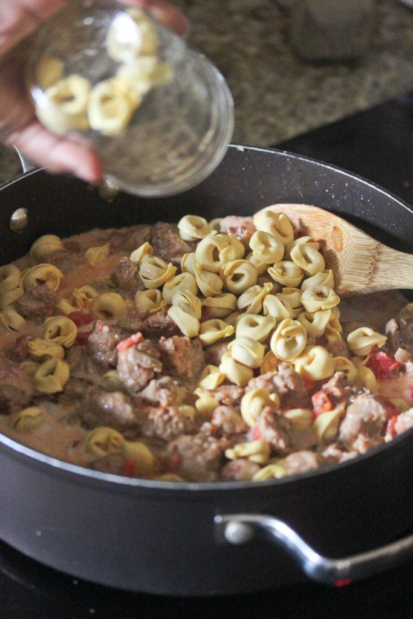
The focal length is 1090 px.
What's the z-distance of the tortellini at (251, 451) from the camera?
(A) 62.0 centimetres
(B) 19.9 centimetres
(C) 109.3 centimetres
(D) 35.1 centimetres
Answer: A
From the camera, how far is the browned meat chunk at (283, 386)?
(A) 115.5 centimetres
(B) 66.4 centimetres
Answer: B
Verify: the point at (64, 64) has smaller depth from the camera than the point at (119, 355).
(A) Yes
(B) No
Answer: A
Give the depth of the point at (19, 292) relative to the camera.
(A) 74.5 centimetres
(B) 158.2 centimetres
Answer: A
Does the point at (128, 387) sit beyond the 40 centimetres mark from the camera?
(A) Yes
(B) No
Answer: A
